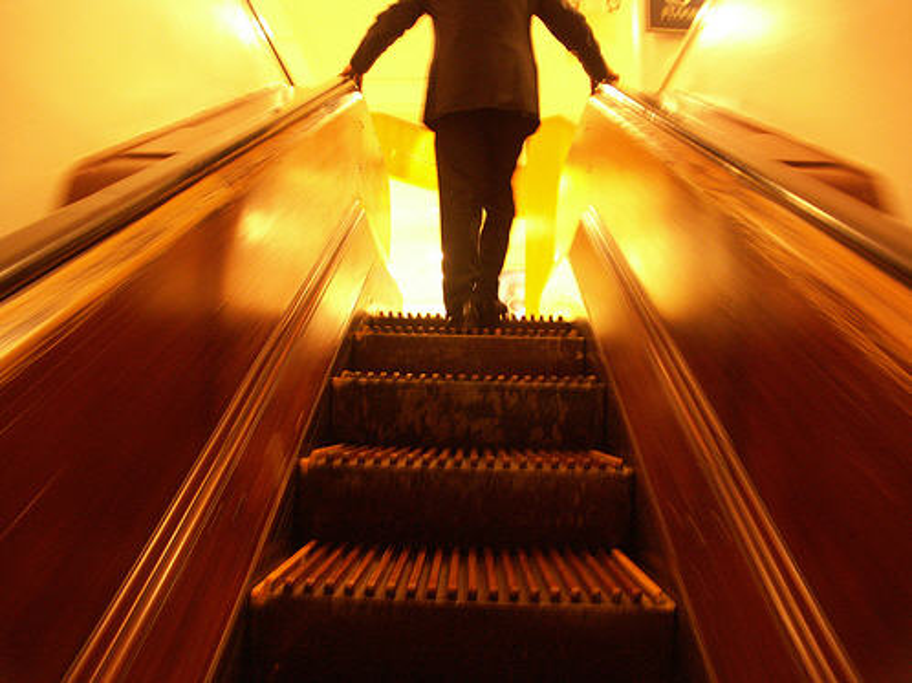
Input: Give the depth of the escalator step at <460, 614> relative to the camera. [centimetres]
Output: around 98.9 centimetres
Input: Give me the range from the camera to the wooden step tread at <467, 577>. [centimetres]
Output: around 109.0 centimetres
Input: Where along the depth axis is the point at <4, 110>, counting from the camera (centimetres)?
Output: around 104.7 centimetres
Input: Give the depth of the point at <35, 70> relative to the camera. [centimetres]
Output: around 111.8 centimetres
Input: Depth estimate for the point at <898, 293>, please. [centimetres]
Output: around 70.1 centimetres
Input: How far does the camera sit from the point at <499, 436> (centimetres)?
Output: around 152.7 centimetres
